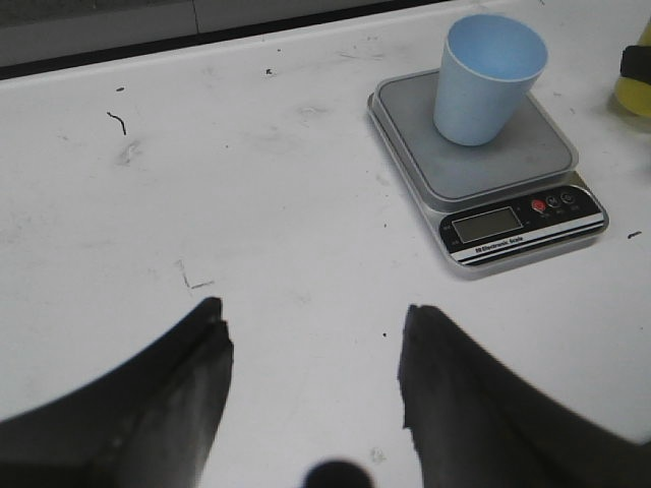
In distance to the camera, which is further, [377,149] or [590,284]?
[377,149]

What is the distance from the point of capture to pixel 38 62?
503 millimetres

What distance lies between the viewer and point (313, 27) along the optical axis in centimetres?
56.4

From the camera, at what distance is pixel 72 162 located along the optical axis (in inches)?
17.38

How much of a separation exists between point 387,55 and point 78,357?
41.3 centimetres

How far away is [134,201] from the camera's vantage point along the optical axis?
422 mm

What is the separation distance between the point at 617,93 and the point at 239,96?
37.4 cm

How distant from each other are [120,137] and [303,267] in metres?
0.216

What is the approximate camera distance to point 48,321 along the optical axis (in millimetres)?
360

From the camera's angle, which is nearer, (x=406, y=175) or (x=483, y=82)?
(x=483, y=82)

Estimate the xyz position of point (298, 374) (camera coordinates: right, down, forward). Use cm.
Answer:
(-1.9, 10.7, 34.9)

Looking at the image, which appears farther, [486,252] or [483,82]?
[486,252]

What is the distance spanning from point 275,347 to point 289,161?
6.88 inches

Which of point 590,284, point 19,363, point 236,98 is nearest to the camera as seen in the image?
point 19,363

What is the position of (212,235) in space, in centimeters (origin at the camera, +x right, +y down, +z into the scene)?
(-9.3, 1.1, 40.7)

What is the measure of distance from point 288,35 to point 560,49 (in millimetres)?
307

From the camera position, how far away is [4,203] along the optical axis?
414mm

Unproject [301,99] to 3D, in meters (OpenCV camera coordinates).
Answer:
(-0.025, -0.123, 0.500)

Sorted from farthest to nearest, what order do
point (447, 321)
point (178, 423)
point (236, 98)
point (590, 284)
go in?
1. point (236, 98)
2. point (590, 284)
3. point (447, 321)
4. point (178, 423)

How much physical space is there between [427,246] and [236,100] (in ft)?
0.780

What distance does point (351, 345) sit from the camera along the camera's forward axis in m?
0.362

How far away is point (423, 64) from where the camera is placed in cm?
54.0

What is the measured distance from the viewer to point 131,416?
0.228 ft
